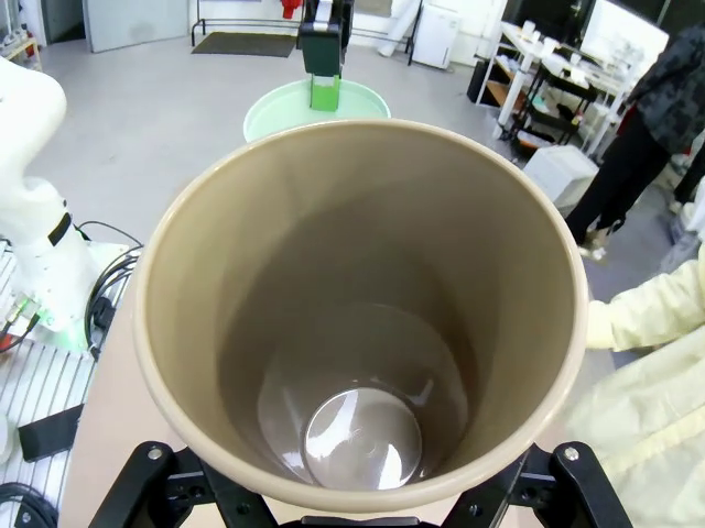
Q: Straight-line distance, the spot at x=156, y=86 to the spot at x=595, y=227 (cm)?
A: I get 312.8 cm.
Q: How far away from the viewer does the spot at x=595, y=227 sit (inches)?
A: 79.5 in from the camera.
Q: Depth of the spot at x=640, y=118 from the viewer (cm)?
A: 146.3 cm, roughly.
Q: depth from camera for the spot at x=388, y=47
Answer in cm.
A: Roughly 329.1 cm from the viewpoint.
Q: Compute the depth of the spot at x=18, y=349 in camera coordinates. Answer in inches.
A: Close to 20.7 in.
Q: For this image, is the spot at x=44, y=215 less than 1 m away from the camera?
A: yes
